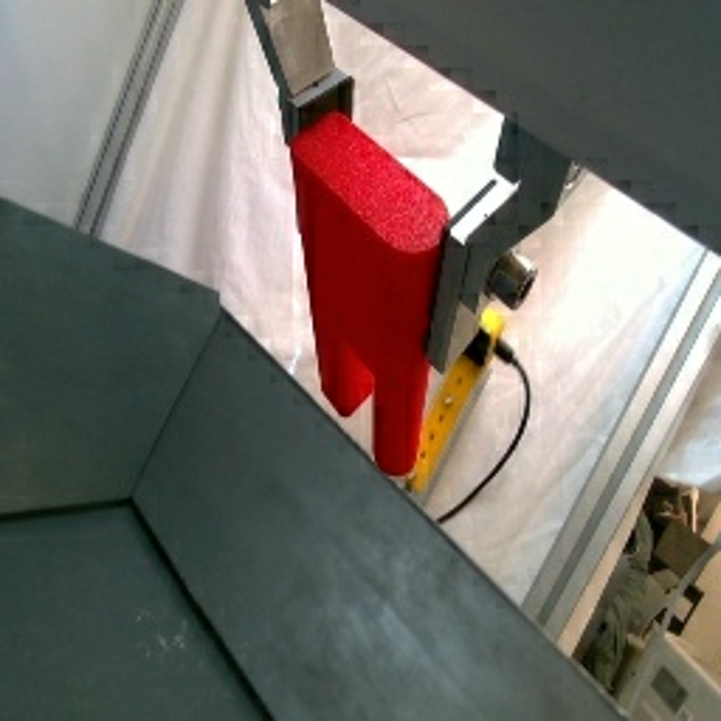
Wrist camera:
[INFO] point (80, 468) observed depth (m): 0.411
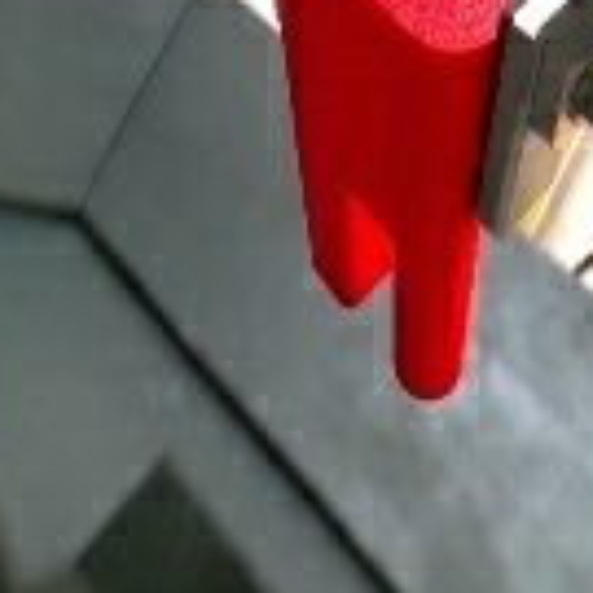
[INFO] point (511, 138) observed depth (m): 0.109
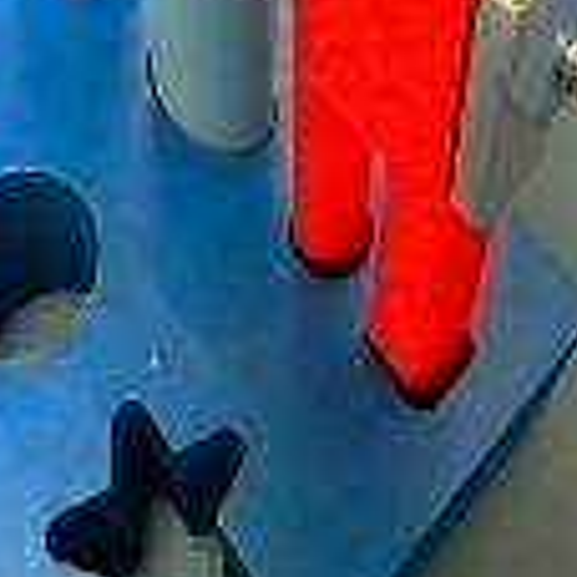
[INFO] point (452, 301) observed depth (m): 0.168
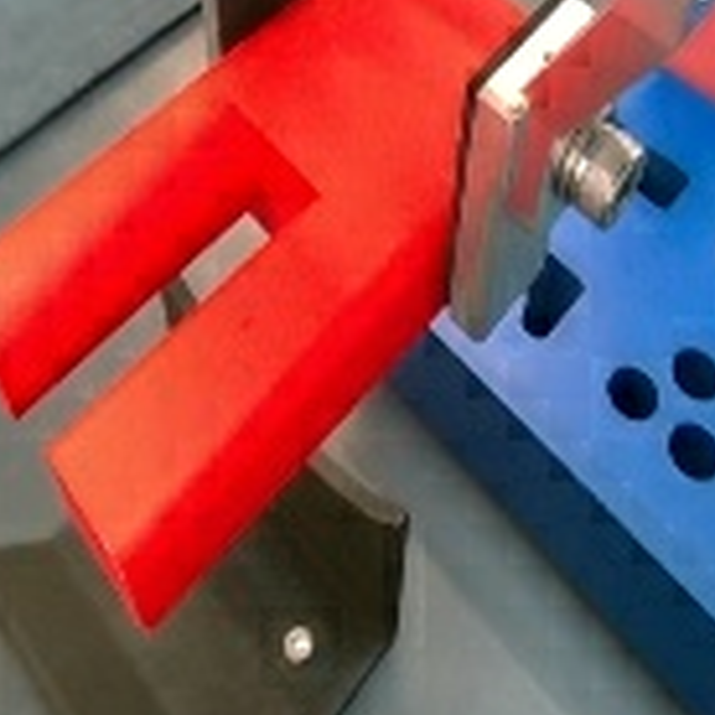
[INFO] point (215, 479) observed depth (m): 0.113
